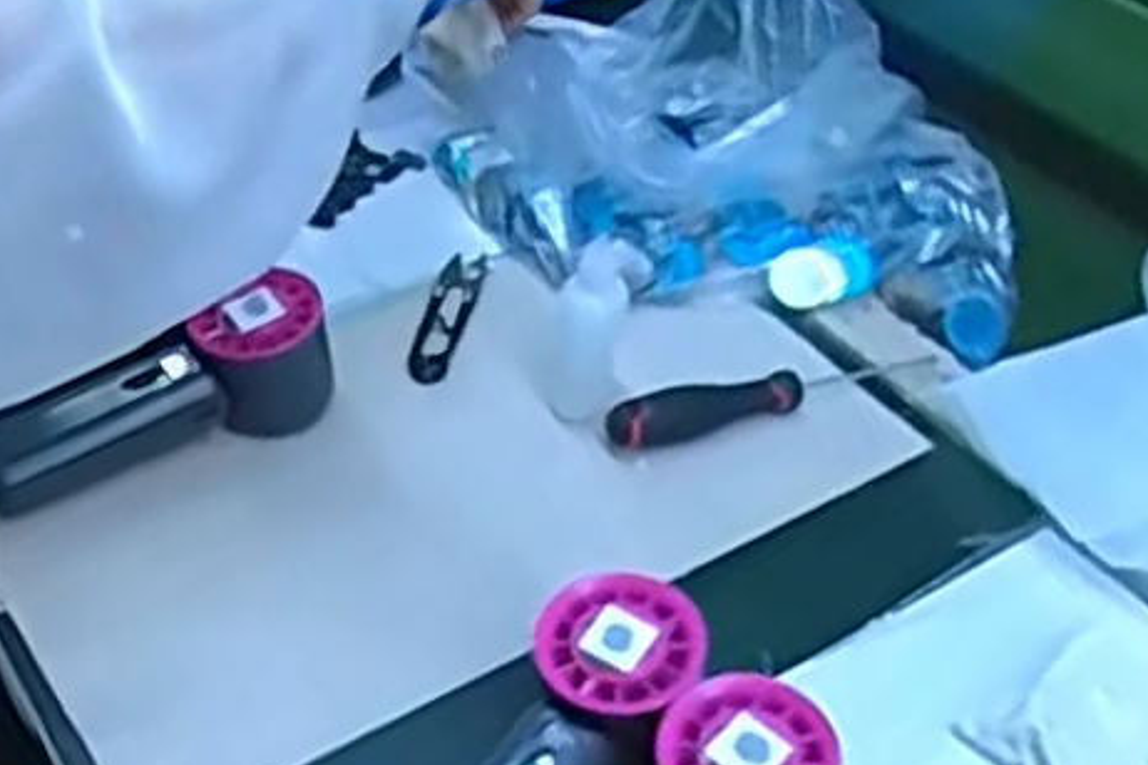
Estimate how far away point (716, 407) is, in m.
0.67
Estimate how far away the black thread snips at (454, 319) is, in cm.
72.5
